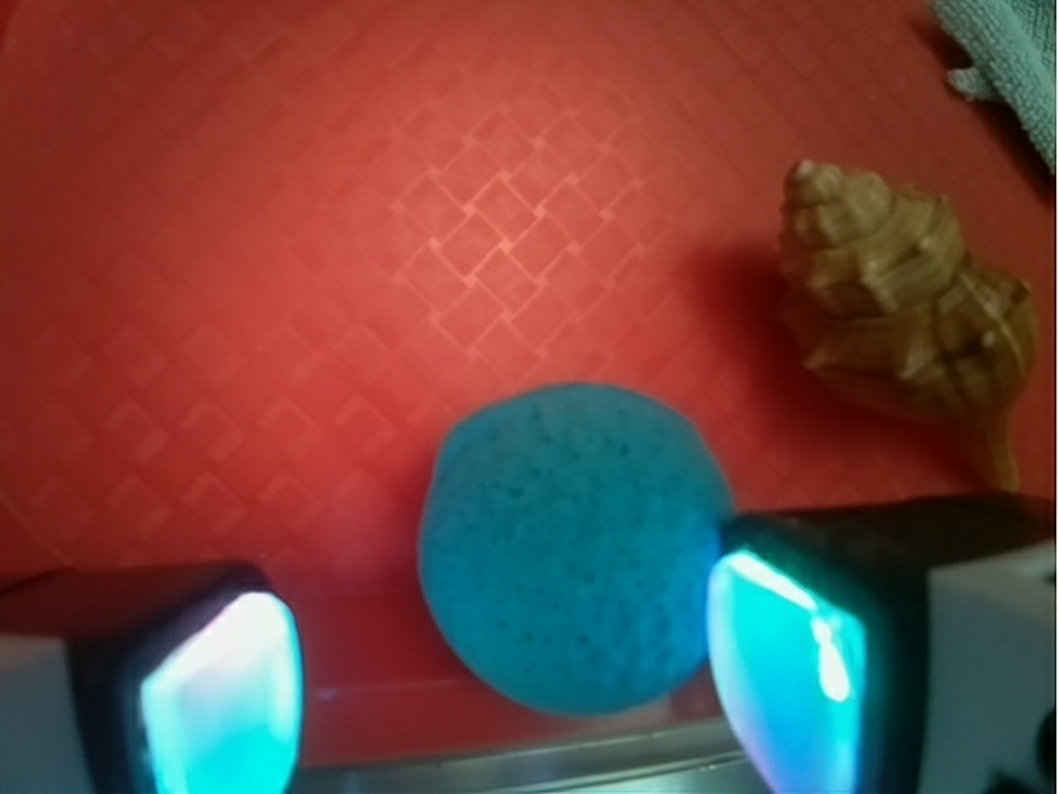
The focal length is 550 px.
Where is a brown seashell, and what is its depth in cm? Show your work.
Pixel: (901, 321)
Opposite edges: (858, 403), (959, 232)
Span in pixels = sqrt((959 - 858)^2 + (403 - 232)^2) = 199 px
True span: about 3.1 cm
Depth = focal length * true span / span in pixels = 550 * 3.1 / 199 = 8.6 cm
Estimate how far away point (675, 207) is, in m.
0.10
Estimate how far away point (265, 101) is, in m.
0.09
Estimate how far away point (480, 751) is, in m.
0.09
